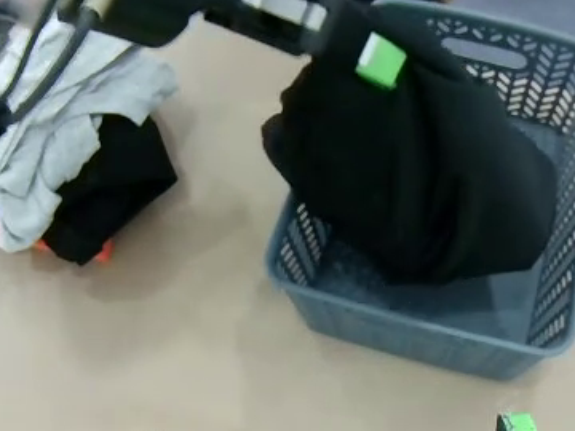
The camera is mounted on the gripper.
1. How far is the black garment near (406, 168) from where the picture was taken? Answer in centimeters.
36.0cm
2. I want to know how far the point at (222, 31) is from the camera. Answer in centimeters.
71.0cm
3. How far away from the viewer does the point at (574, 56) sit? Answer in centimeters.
48.1cm
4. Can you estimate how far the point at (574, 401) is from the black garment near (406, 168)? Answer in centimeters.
26.4cm
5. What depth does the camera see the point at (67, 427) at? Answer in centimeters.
49.9cm
